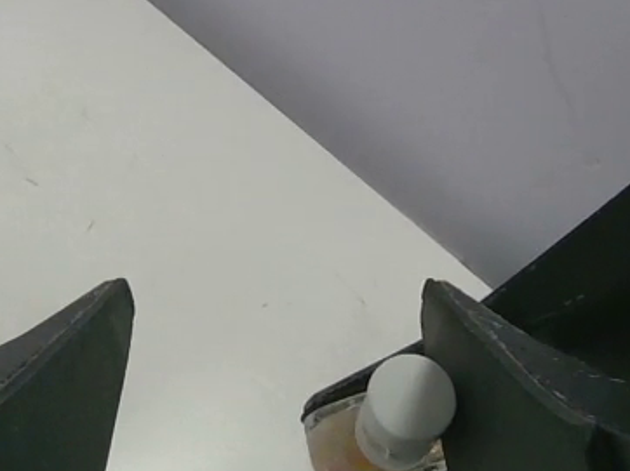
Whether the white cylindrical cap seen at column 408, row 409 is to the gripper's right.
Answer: Yes.
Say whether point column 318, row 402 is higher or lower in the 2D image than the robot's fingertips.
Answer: Lower.
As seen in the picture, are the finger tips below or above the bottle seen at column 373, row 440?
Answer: Above.
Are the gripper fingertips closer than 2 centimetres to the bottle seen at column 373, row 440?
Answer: No.
